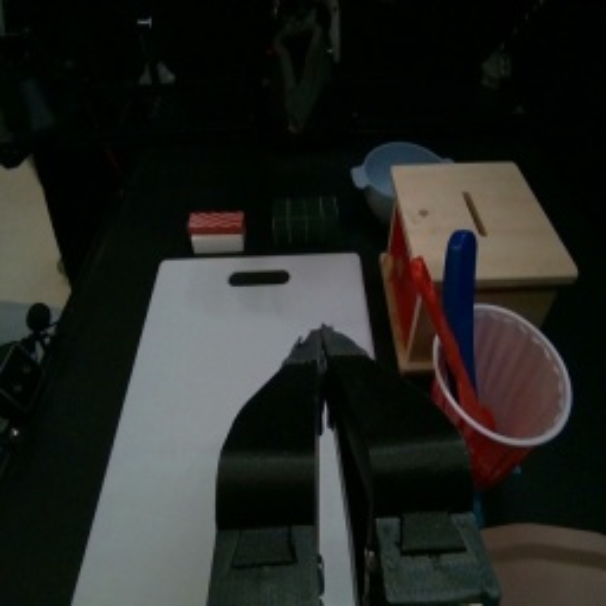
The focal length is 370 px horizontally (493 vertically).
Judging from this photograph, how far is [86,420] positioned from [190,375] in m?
0.11

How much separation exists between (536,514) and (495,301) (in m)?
0.14

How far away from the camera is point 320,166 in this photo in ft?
2.19

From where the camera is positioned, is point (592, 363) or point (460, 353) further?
point (592, 363)

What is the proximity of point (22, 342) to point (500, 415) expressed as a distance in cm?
49.3

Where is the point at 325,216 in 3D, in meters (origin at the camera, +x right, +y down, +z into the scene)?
(0.031, -0.089, 0.504)

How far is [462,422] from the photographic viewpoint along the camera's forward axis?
0.26 meters

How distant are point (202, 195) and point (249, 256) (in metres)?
0.16

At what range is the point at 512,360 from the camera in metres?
0.31

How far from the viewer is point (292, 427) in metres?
0.08

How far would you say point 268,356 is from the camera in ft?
1.38

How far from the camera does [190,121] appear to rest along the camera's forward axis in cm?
75.7

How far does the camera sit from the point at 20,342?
40.3cm

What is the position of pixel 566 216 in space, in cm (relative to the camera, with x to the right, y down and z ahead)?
(40.6, -10.1, 56.4)

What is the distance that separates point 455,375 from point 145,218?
1.641ft

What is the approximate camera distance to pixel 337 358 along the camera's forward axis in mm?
115

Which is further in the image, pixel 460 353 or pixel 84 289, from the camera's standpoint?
pixel 84 289

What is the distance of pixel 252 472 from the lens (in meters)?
0.07

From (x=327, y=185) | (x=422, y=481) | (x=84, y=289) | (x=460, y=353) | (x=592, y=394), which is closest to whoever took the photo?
(x=422, y=481)

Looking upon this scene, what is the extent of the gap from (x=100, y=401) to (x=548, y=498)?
437 millimetres

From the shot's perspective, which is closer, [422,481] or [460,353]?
[422,481]

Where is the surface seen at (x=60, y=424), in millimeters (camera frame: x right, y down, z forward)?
(-247, 92, 375)

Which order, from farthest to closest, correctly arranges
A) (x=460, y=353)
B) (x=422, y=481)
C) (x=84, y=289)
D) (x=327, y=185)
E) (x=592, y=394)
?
1. (x=327, y=185)
2. (x=84, y=289)
3. (x=592, y=394)
4. (x=460, y=353)
5. (x=422, y=481)
